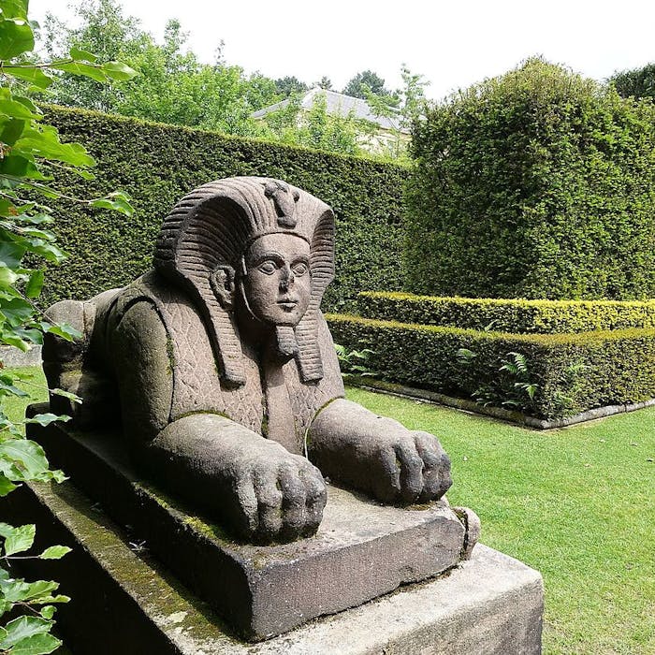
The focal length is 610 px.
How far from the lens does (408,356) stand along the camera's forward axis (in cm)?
835

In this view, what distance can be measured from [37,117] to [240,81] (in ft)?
70.6

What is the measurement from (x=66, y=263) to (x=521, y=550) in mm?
7925

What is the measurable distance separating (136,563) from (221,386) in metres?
0.69

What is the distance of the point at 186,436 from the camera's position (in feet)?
7.00

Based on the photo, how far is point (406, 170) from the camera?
13.1m

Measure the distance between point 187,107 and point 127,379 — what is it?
18.1m

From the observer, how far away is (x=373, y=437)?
2297mm

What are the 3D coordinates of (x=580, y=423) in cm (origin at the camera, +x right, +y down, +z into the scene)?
(286, 108, 695)

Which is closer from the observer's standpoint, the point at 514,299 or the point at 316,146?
the point at 514,299

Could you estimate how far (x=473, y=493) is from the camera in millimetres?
4637

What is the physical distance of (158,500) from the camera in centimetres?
216

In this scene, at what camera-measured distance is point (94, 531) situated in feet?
7.84

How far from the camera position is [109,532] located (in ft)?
7.78

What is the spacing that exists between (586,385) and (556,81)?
14.1 feet

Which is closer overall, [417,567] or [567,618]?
[417,567]

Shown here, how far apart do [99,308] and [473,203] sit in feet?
24.0

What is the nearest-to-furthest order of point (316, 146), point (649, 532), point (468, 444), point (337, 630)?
point (337, 630) → point (649, 532) → point (468, 444) → point (316, 146)

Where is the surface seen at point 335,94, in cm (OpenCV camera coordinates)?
(42, -1219, 3206)

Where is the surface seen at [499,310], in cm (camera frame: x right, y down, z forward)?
(220, -22, 788)

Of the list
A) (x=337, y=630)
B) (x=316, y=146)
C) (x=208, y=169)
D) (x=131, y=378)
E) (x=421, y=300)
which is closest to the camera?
(x=337, y=630)

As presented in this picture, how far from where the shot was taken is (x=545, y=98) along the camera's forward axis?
836 cm

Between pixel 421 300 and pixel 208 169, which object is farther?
pixel 208 169
